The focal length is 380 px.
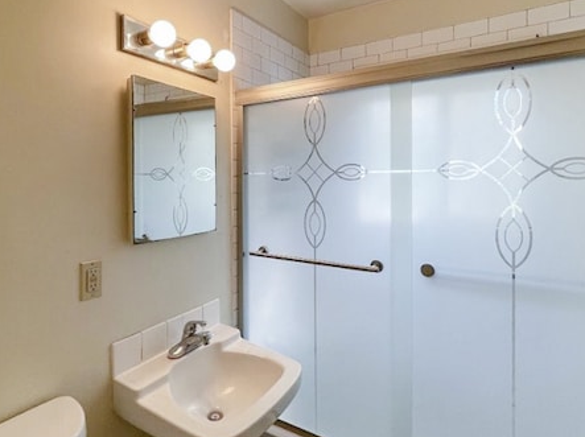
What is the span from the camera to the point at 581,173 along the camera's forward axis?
1.21 metres

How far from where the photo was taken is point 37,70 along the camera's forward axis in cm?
98

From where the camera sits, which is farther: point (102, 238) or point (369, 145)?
point (369, 145)

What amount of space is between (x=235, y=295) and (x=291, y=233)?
40cm

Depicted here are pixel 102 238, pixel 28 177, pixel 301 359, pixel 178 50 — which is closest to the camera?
pixel 28 177

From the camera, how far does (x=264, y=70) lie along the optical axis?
1.97 meters

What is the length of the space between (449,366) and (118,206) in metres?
1.31

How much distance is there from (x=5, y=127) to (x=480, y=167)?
144cm

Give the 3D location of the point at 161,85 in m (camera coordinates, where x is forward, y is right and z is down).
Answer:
(1.32, -0.46, -0.47)

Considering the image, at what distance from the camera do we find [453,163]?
1402 mm

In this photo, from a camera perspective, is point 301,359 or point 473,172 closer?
point 473,172

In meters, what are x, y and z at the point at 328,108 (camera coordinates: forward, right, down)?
(1.64, 0.15, -0.46)

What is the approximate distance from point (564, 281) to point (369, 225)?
66 cm

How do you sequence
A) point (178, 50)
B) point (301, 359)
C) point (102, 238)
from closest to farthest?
1. point (102, 238)
2. point (178, 50)
3. point (301, 359)

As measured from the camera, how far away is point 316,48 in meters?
2.37

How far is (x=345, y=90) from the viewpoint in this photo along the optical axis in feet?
5.19

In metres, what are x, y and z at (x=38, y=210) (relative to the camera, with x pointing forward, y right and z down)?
(0.98, -0.69, -0.02)

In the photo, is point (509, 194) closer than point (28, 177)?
No

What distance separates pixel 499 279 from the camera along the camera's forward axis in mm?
1329

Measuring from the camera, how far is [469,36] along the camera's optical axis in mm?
1964

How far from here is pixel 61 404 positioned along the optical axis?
0.97 meters

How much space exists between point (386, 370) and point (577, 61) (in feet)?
4.04

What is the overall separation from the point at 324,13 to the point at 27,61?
1782 millimetres
